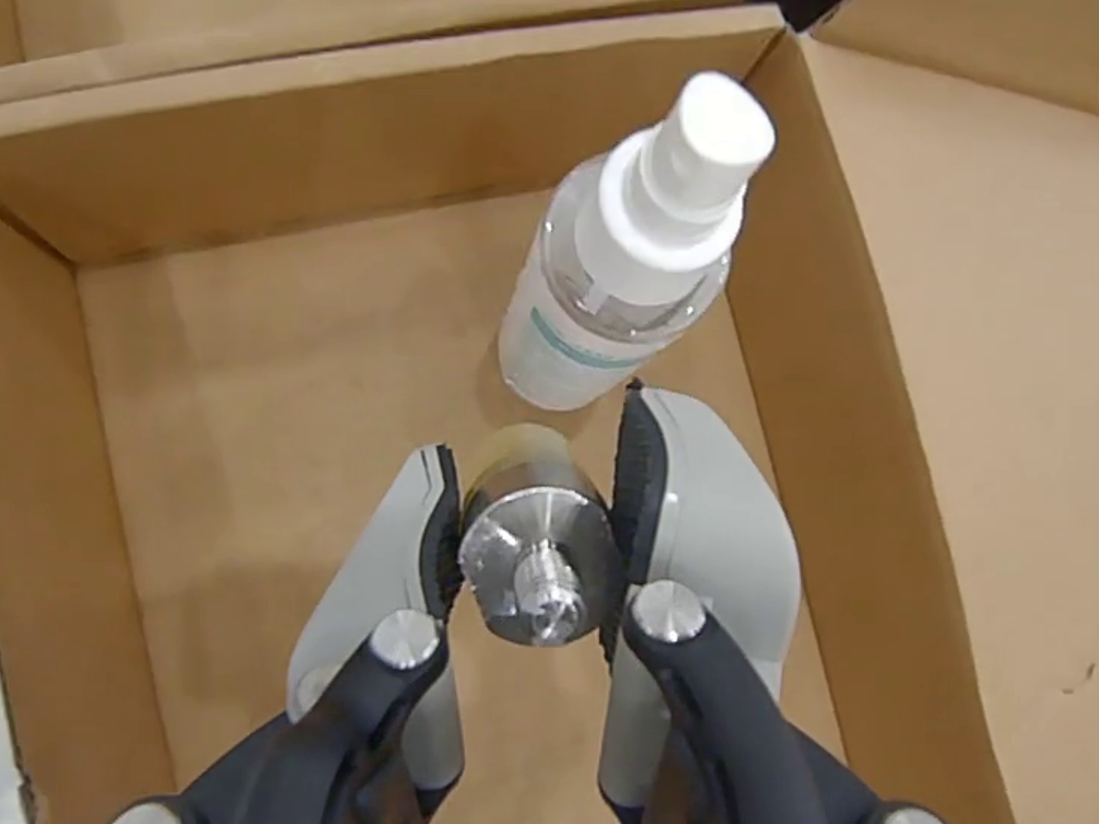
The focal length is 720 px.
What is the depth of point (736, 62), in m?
0.197
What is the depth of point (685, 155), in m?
0.103
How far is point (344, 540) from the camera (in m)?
0.218
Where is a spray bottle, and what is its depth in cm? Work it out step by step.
Location: (627, 268)
Opposite edges: (566, 176), (702, 312)
Apparent size = sqrt((702 - 566)^2 + (312 - 176)^2) = 192 px
Physical size ≈ 3.7 cm
Distance from the camera = focal length * physical size / apparent size = 720 * 3.7 / 192 = 13.9 cm
